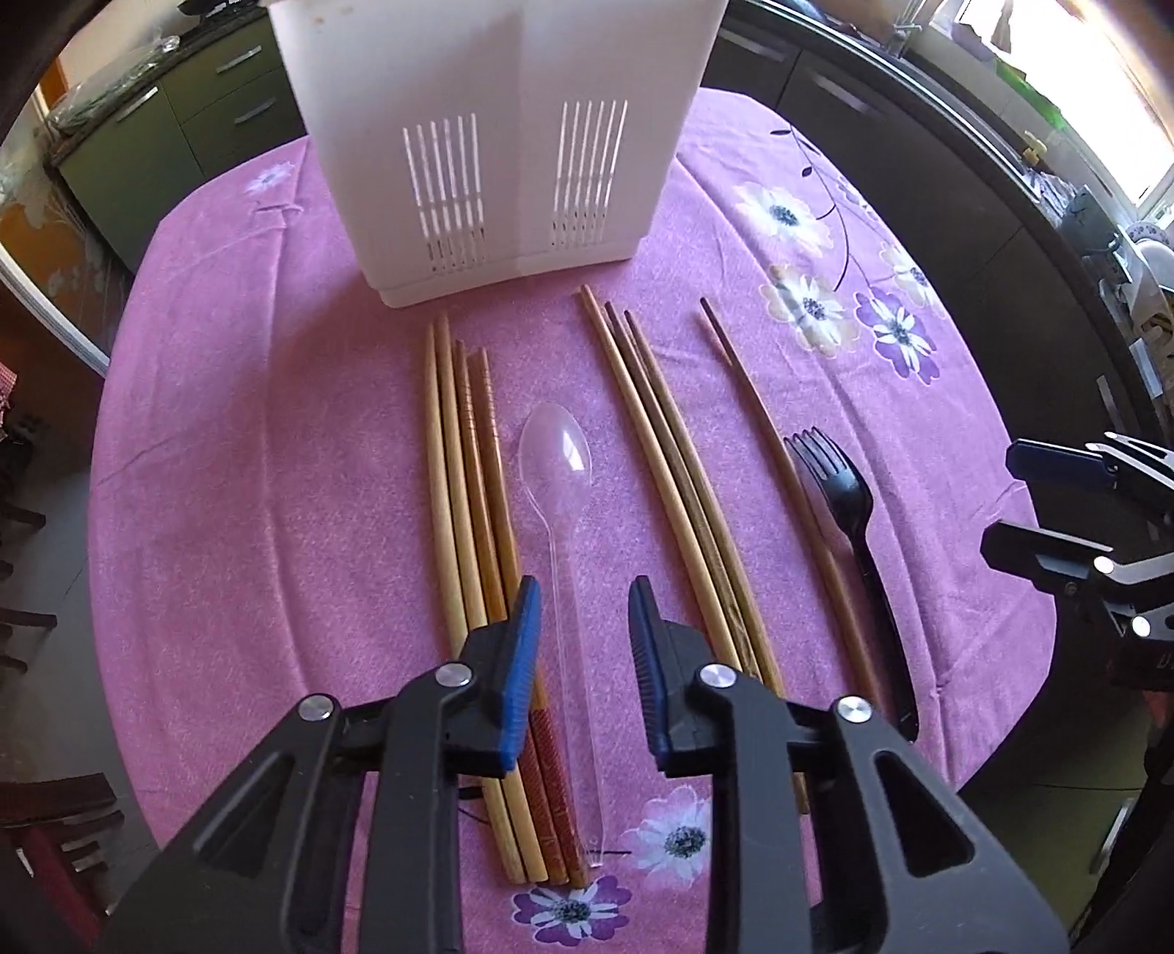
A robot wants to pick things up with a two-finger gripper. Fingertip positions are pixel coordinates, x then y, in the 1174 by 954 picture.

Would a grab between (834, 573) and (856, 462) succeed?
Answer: No

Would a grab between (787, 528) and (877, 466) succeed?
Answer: Yes

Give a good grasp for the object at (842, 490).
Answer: [[807, 524], [874, 489]]

